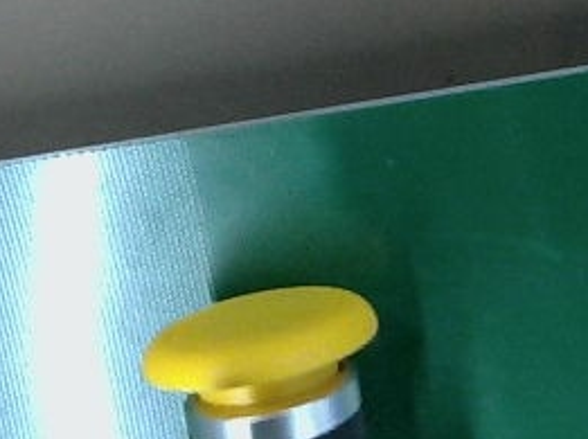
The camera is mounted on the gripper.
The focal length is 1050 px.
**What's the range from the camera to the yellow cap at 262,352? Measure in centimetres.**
16.7 centimetres

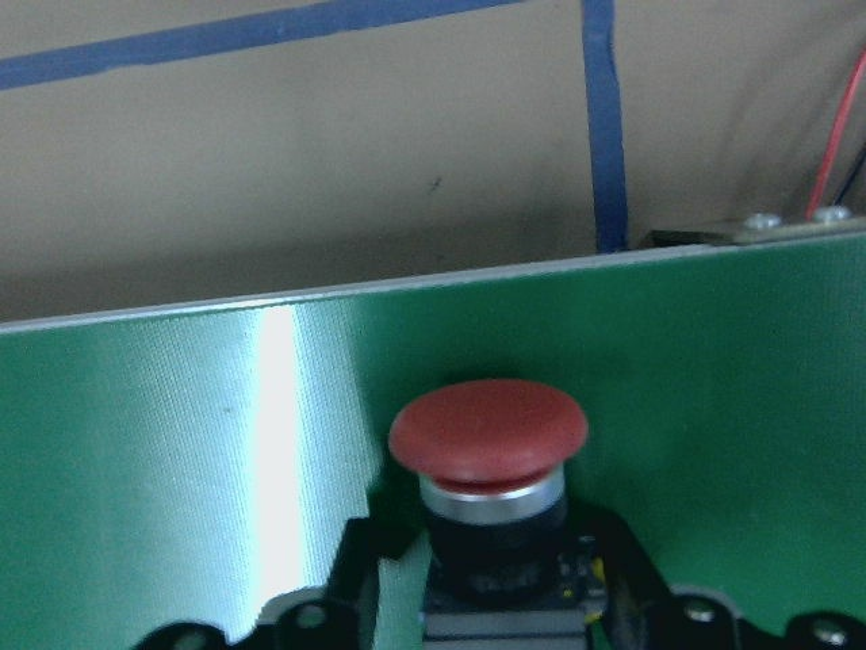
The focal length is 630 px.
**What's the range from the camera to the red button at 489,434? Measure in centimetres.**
12.4 centimetres

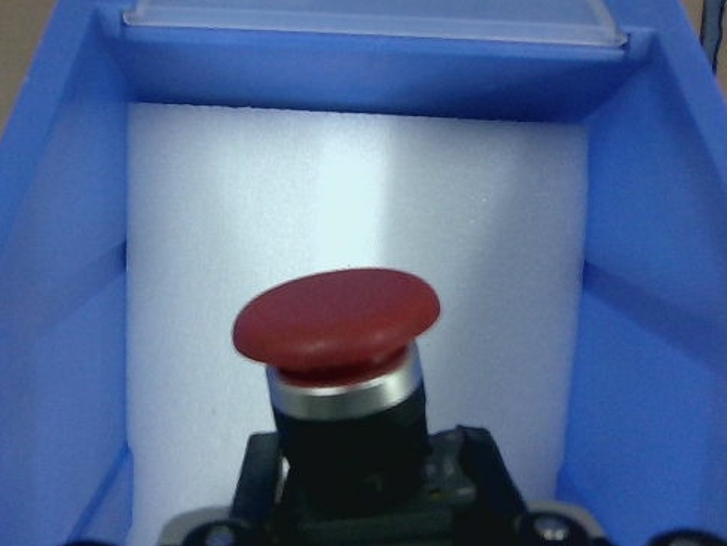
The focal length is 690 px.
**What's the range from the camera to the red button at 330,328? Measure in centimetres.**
12.9 centimetres

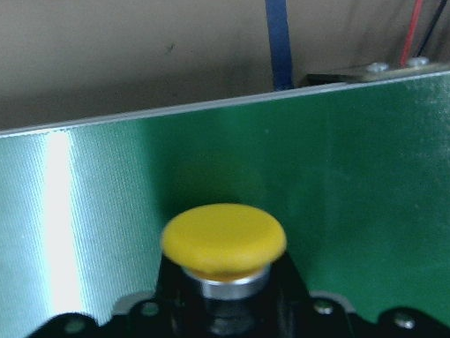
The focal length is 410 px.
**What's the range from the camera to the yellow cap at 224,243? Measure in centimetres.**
13.8 centimetres

